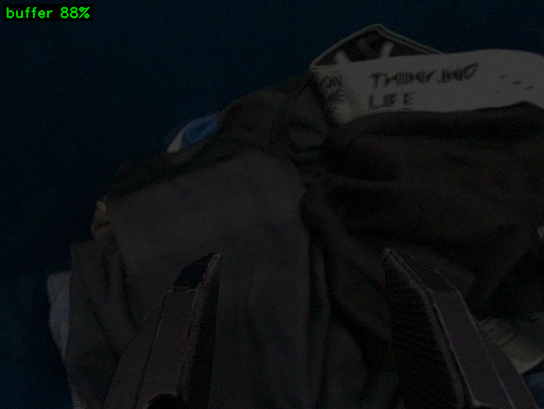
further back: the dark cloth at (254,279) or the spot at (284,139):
The spot at (284,139).
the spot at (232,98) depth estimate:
26.5 cm.
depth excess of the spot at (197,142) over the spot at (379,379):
5.2 cm.
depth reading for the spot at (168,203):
21.4 cm.
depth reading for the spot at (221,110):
27.0 cm.
